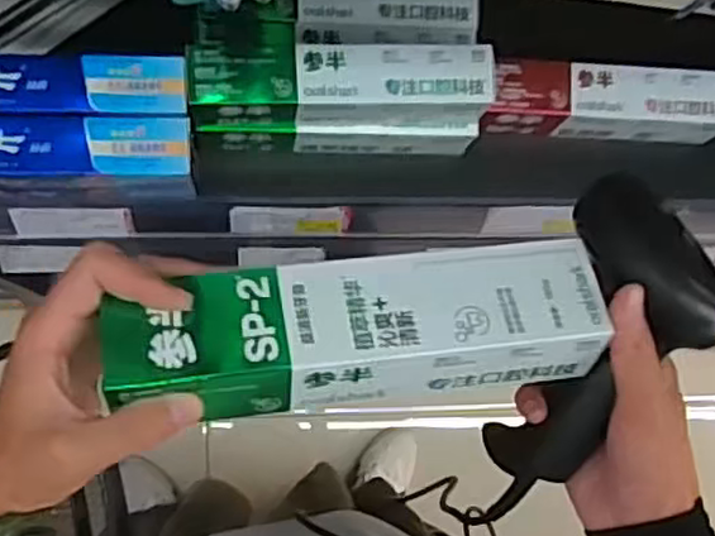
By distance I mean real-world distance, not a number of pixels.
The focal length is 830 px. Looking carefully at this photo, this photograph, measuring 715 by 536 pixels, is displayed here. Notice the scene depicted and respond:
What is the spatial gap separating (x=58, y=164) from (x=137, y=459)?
2.941 ft

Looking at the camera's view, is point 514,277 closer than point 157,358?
No

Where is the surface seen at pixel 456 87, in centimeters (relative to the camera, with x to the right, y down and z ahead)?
(7.3, -13.1, 63.4)

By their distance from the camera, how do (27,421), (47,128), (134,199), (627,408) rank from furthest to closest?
(134,199)
(47,128)
(627,408)
(27,421)

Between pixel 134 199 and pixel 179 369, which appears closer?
pixel 179 369

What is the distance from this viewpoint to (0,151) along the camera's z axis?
0.58 m

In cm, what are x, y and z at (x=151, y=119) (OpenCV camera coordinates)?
(-14.4, -10.2, 59.1)

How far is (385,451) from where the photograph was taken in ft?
4.60

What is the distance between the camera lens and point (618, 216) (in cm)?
40.1

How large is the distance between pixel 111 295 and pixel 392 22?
415 mm

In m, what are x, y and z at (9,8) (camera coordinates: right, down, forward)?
(-0.283, -0.208, 0.697)

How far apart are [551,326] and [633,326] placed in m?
0.04

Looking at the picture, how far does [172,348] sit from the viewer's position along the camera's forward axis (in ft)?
1.14

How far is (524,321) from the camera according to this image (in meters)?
0.37

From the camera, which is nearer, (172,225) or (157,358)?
(157,358)

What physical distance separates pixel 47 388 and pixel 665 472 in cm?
27.9

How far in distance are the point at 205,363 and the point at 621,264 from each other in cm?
20.1

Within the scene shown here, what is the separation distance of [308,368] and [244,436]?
1.08m

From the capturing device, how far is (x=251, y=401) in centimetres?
37.0

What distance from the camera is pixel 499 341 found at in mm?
368

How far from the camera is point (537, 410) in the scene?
1.374 ft

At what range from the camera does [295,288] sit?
371mm

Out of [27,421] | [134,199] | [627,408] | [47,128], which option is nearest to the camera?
[27,421]
